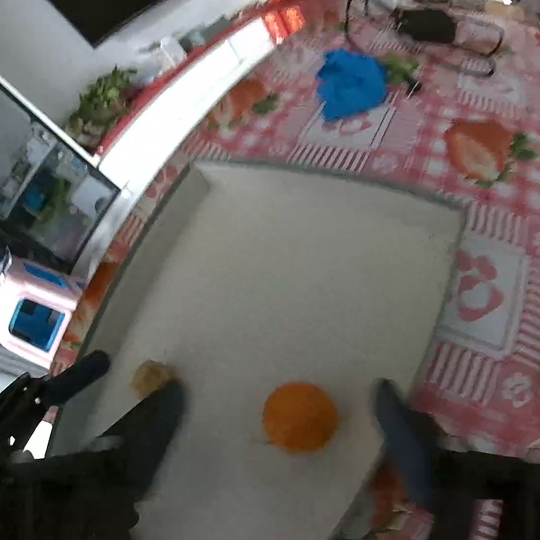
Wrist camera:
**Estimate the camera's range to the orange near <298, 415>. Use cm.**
about 12.7 cm

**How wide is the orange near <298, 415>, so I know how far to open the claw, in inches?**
about 1.4 in

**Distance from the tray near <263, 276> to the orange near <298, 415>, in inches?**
about 3.8 in

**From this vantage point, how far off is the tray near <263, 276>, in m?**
about 0.193 m

